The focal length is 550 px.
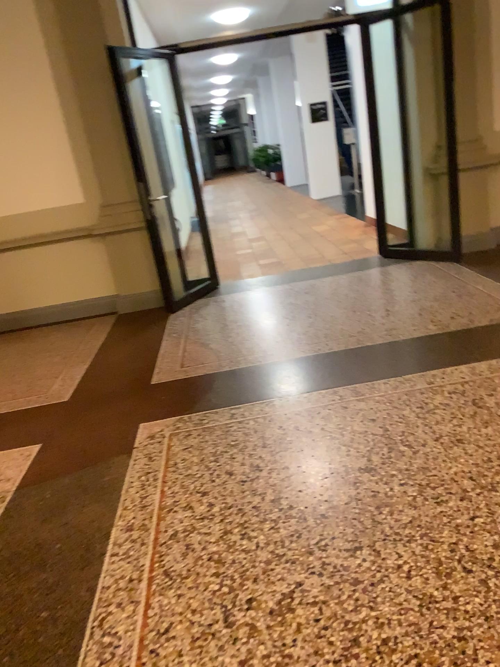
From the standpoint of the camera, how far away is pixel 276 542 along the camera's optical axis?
1978mm

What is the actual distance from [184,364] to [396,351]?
139 cm

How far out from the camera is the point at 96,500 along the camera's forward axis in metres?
2.42

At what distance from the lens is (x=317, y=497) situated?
2.17 meters

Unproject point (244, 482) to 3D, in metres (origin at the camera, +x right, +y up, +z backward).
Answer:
(-0.02, -0.67, -2.36)

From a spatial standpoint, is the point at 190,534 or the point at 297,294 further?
the point at 297,294

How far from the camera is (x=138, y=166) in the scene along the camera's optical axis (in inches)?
191

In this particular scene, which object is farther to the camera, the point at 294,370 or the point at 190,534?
the point at 294,370

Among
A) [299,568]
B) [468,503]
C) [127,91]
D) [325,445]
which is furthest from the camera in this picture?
[127,91]

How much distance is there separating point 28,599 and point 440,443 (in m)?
1.71

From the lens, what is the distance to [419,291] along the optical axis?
14.4 ft

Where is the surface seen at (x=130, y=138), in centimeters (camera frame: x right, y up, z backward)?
(-103, 163, -478)

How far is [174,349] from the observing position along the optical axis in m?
4.11

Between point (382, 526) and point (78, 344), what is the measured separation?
11.2 feet

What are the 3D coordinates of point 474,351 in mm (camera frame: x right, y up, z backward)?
(1282, -145, -3139)

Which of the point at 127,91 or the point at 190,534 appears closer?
the point at 190,534

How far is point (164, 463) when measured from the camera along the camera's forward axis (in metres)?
2.60

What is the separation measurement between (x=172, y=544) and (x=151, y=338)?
8.57 feet

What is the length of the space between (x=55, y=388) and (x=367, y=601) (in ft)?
9.03

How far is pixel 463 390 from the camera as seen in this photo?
274cm

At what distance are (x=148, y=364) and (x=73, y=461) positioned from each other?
1210 mm

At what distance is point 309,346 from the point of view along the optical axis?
12.1 feet

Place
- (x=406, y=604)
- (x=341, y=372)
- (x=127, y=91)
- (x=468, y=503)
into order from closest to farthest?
(x=406, y=604), (x=468, y=503), (x=341, y=372), (x=127, y=91)
